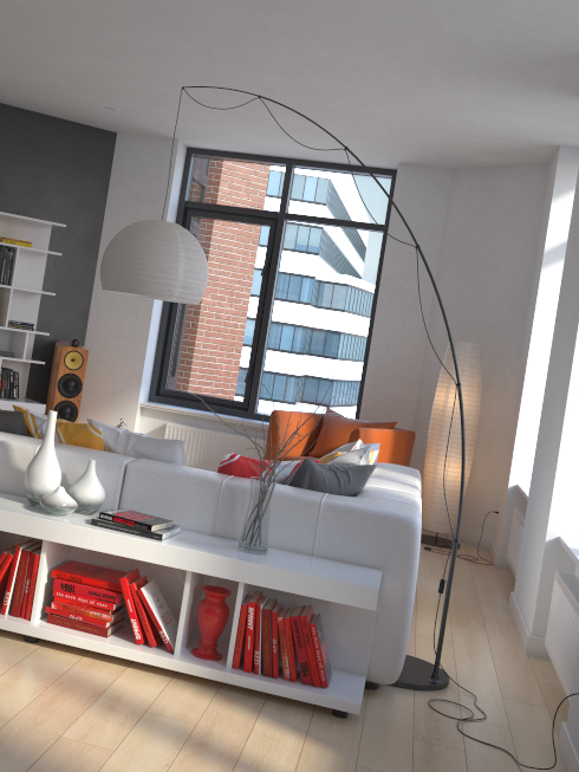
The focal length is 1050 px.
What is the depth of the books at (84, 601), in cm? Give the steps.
Endpoints: (53, 597), (123, 609)
Real span ≈ 29.0 cm
Apparent span = √((123 − 53)² + (609 − 597)²) = 71 px
Depth = focal length × real span / apparent span = 1050 × 29.0 / 71 = 428.9 cm
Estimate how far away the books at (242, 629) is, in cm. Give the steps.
Endpoints: (248, 598), (237, 668)
Real span ≈ 27.2 cm
Apparent span = √((248 − 237)² + (668 − 598)²) = 71 px
Depth = focal length × real span / apparent span = 1050 × 27.2 / 71 = 402.3 cm
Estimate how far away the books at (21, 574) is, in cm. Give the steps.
Endpoints: (27, 541), (10, 614)
Real span ≈ 30.7 cm
Apparent span = √((27 − 10)² + (614 − 541)²) = 75 px
Depth = focal length × real span / apparent span = 1050 × 30.7 / 75 = 429.8 cm
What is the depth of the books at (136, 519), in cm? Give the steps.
Endpoints: (101, 512), (170, 528)
Real span ≈ 28.1 cm
Apparent span = √((170 − 101)² + (528 − 512)²) = 71 px
Depth = focal length × real span / apparent span = 1050 × 28.1 / 71 = 415.6 cm
